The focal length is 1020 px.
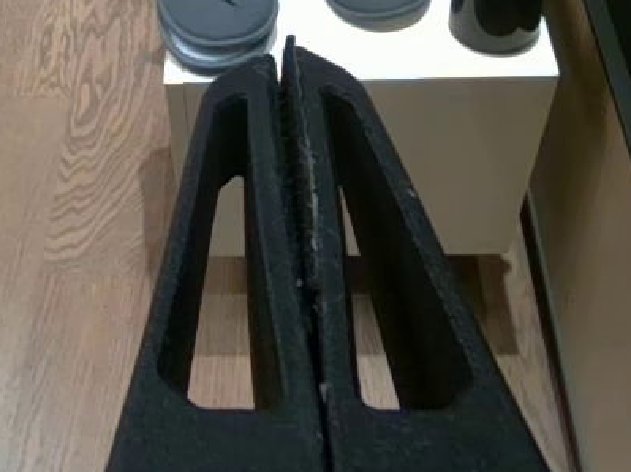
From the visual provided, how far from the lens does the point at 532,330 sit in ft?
4.293

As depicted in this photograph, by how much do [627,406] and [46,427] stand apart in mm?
634

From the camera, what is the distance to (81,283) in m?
1.303

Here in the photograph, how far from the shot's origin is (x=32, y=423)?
118.7cm

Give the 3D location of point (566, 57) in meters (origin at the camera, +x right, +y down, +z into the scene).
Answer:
(0.279, -0.206, 1.178)

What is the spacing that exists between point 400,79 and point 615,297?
0.304 meters

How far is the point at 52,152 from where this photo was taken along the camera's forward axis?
4.691 ft

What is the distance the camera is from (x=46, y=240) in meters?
1.340

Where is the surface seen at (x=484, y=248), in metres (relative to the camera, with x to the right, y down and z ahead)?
(0.191, 0.011, 1.237)

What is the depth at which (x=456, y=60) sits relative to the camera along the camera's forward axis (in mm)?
1005

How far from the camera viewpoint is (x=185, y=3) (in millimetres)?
982

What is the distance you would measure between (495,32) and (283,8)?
8.40 inches

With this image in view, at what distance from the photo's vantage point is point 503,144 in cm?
108.5

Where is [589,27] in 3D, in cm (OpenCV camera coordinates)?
(28.8, -22.7, 111.1)

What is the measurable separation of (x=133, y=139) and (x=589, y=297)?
674 mm

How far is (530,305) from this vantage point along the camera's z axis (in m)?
1.330
